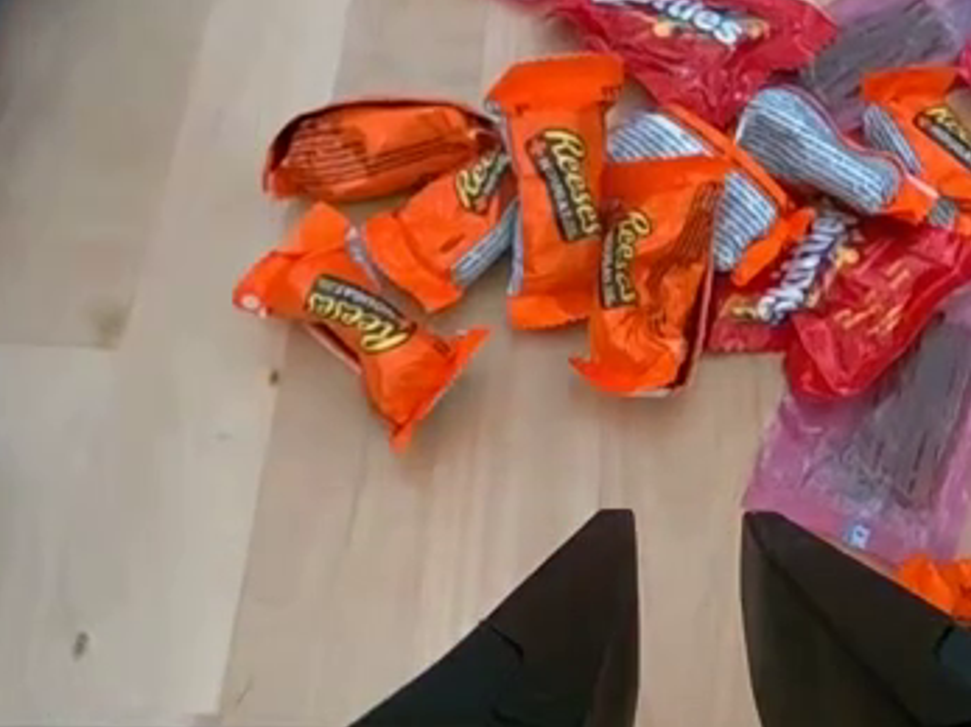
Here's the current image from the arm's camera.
Query: If the pinkish-mauve wrapper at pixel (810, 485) is pushed straight away from the orange packet at pixel (312, 283), which way does the pinkish-mauve wrapper slide in the image, left or right?
Result: Right.
Query: Which side of the pinkish-mauve wrapper is the orange packet at pixel (312, 283) on, left or right?
Result: Left.
